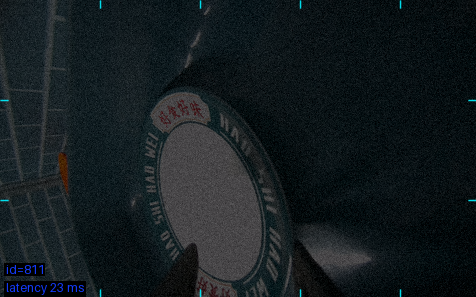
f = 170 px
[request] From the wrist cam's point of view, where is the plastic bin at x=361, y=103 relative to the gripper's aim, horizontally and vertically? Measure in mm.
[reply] Move 58 mm right and 73 mm up.
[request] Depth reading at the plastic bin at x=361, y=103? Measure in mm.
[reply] The depth is 79 mm.
